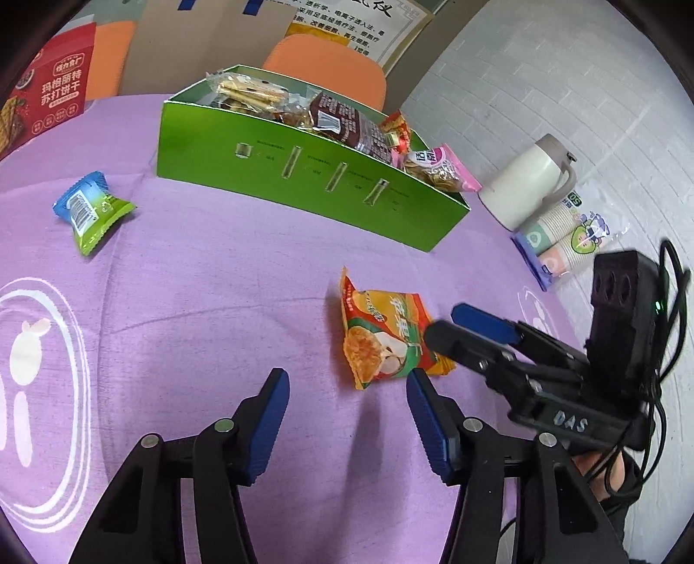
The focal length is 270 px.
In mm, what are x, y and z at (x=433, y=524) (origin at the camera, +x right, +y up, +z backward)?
(54, -139, -121)

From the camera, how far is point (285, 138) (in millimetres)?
156

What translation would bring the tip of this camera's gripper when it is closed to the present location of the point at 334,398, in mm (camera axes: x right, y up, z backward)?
(-8, -17, -12)

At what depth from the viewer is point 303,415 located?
0.129 meters

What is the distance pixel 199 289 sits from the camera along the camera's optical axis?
0.447ft

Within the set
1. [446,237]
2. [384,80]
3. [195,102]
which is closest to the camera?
[195,102]

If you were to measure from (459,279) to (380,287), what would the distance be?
0.406 feet

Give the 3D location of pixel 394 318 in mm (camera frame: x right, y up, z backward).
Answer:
(28, -8, -166)

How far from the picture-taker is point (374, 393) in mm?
156

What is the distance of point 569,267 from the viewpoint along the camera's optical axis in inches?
16.32

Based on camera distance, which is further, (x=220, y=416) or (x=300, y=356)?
(x=300, y=356)

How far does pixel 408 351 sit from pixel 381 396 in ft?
0.107

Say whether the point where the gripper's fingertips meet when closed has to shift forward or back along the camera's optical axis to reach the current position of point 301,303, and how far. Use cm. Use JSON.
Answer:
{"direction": "forward", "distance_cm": 3.5}

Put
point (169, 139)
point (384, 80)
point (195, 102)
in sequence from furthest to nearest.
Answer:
point (384, 80) > point (195, 102) > point (169, 139)

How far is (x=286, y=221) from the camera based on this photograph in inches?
7.82

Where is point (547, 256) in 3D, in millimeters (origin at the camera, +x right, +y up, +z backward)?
(422, 104, -445)

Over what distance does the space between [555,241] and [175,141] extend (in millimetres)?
646

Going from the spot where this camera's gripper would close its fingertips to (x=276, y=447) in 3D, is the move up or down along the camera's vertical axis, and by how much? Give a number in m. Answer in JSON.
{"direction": "down", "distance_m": 0.035}

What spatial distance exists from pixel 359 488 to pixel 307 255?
0.512ft

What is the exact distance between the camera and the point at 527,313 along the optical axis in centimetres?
33.9

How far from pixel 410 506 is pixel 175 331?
166 millimetres

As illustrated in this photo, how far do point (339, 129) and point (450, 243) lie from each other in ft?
0.682

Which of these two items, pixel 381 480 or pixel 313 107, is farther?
pixel 313 107

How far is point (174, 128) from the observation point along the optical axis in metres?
0.129

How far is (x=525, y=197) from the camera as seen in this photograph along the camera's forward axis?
0.461 m

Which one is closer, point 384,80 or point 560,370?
point 560,370

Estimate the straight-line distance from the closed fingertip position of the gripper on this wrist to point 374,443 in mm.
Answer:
48
